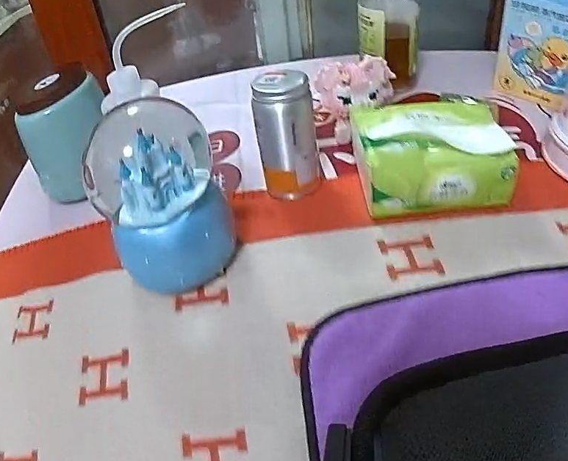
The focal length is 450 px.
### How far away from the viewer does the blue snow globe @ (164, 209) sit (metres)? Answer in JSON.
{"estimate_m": 0.331}

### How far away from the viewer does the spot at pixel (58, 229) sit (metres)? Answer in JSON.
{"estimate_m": 0.464}

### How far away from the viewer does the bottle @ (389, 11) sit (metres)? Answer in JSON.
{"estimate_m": 0.479}

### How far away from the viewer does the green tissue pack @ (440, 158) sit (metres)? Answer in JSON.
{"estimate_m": 0.356}

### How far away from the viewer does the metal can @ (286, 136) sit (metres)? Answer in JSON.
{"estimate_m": 0.389}

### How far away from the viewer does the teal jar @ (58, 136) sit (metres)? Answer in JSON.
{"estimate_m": 0.430}

